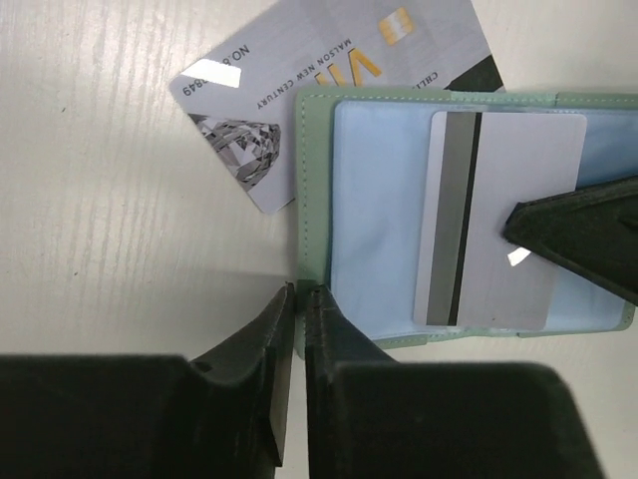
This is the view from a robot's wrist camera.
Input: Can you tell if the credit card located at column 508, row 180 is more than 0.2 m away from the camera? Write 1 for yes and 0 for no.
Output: 0
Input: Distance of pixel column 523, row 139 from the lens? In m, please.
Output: 0.140
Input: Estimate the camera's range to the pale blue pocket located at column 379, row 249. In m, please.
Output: 0.146
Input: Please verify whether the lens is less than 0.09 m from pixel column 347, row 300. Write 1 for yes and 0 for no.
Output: 0
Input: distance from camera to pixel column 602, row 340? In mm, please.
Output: 198
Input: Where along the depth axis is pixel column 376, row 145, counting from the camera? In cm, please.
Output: 13.6
